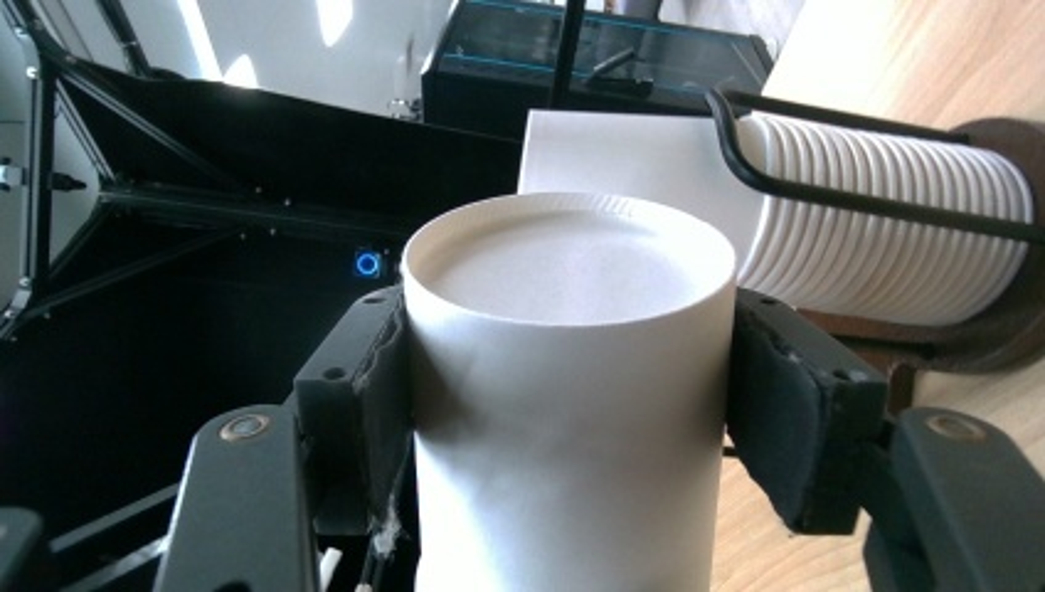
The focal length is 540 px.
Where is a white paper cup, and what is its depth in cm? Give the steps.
Position in the image: (568, 287)
Edge pixels: (415, 393), (723, 393)
Size in pixels = 723 − 415 = 308 px
Actual size ≈ 5.0 cm
Depth = focal length × actual size / size in pixels = 540 × 5.0 / 308 = 8.8 cm
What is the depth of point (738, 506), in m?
0.405
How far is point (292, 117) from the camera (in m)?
1.659
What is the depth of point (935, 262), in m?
0.195
